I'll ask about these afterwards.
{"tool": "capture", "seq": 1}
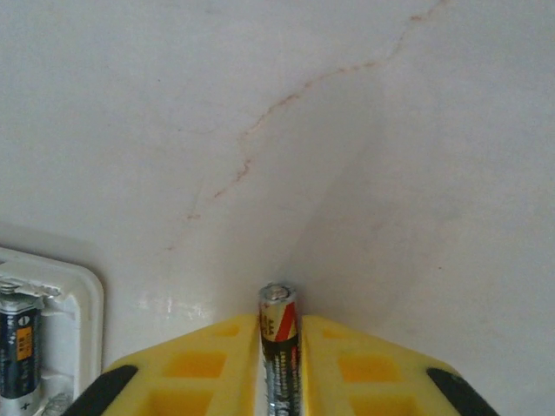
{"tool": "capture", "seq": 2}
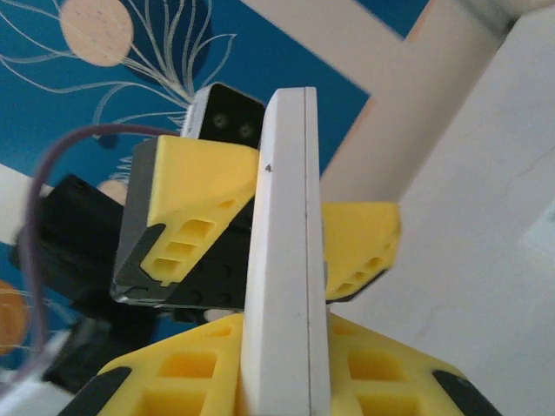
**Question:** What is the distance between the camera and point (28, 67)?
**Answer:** That's 510 millimeters.

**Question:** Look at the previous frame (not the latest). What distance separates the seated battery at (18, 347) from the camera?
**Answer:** 94 millimeters.

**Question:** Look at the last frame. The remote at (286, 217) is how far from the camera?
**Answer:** Approximately 76 millimeters.

